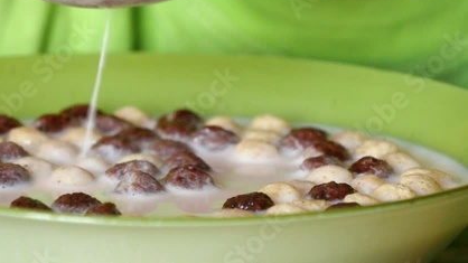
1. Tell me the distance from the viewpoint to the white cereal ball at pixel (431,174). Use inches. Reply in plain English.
The white cereal ball at pixel (431,174) sits 15.7 inches from the camera.
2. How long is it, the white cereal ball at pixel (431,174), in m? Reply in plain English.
Tip to tip, the white cereal ball at pixel (431,174) measures about 0.012 meters.
